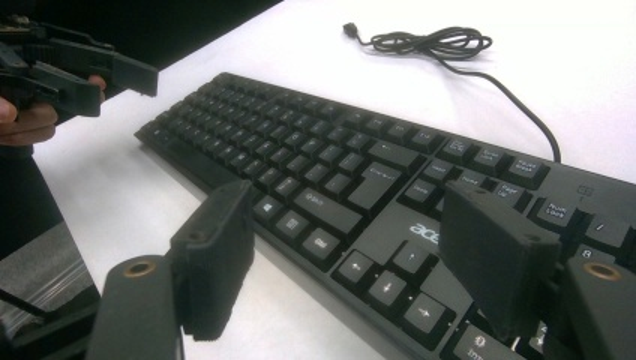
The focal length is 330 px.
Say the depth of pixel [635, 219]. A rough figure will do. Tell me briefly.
The image puts pixel [635, 219] at a depth of 139 mm.
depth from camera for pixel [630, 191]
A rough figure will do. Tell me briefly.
The range from the camera to pixel [630, 191] is 149 mm.
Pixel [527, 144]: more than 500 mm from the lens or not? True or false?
False
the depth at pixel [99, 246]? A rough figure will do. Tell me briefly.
Looking through the camera, pixel [99, 246] is about 250 mm away.
